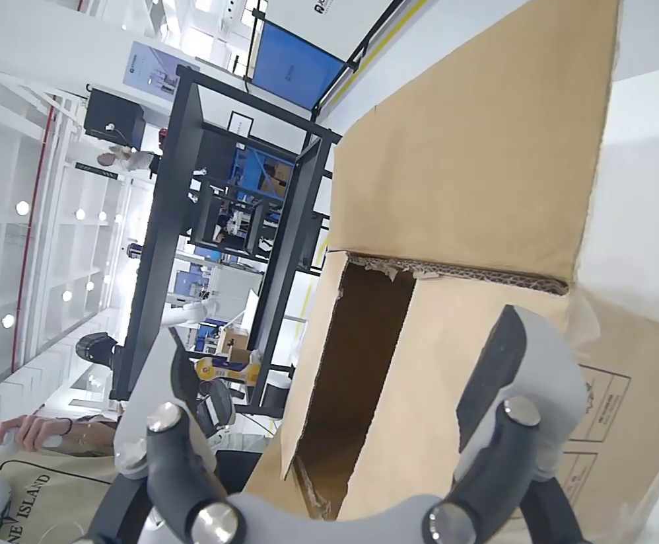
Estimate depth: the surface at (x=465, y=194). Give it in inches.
The surface at (x=465, y=194) appears at a camera distance of 6.4 inches.
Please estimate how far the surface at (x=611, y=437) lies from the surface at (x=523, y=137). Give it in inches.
The estimated distance from the surface at (x=523, y=137) to the surface at (x=611, y=437) is 5.7 inches.
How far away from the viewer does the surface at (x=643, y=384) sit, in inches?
Looking through the camera, the surface at (x=643, y=384) is about 5.2 inches away.
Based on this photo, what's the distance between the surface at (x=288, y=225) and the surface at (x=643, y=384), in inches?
The surface at (x=288, y=225) and the surface at (x=643, y=384) are 38.5 inches apart.
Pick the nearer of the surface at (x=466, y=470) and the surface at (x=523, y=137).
From the camera's viewpoint, the closer of the surface at (x=466, y=470) and the surface at (x=523, y=137) is the surface at (x=466, y=470).
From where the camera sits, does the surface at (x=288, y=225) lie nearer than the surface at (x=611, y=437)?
No.
